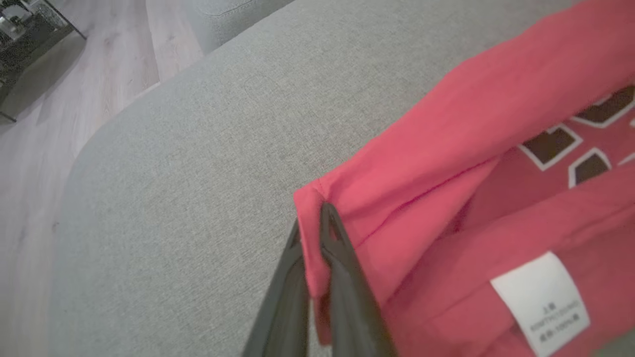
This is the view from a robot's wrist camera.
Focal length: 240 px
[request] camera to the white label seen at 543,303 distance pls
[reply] about 8.6cm
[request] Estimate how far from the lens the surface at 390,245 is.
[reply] about 10.0cm
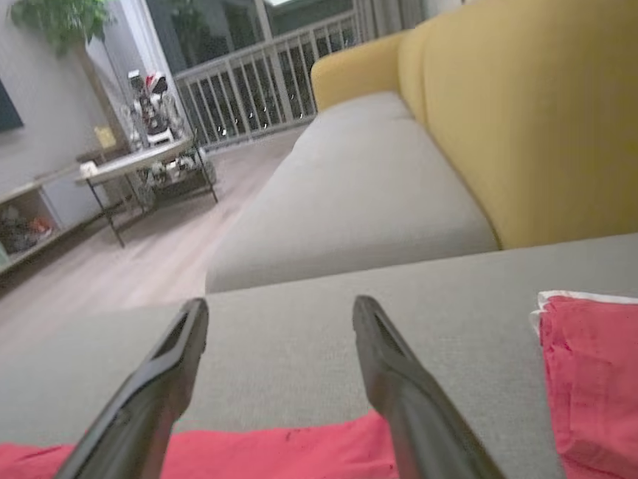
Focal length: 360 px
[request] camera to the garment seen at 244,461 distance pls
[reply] about 24.2cm
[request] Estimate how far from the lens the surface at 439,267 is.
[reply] about 44.2cm
